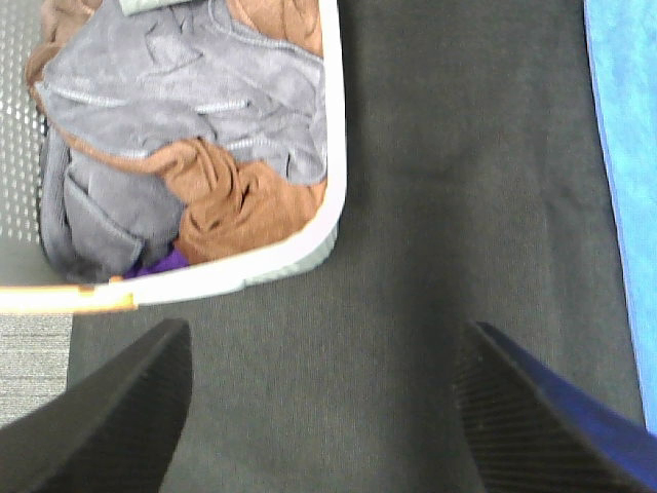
Can you tell if pixel (654, 352) is closer to the camera than pixel (366, 25)?
Answer:
Yep.
Measure the straight-line distance from pixel (16, 65) to pixel (366, 25). Use cm.
Answer:
30.9 centimeters.
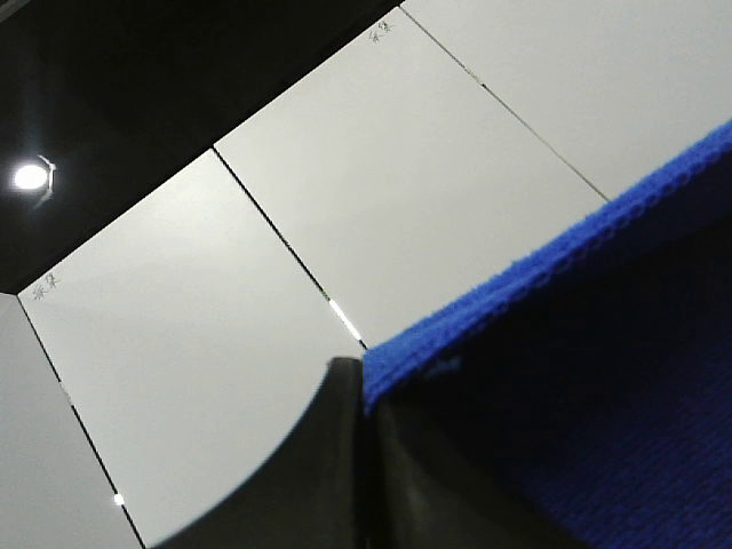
Can you tell if pixel (182, 103) is closer to the camera than pixel (275, 395)?
Answer:
Nope.
Measure the straight-line distance from pixel (275, 395) to pixel (278, 213). Use cm.
Answer:
28.5 centimeters.
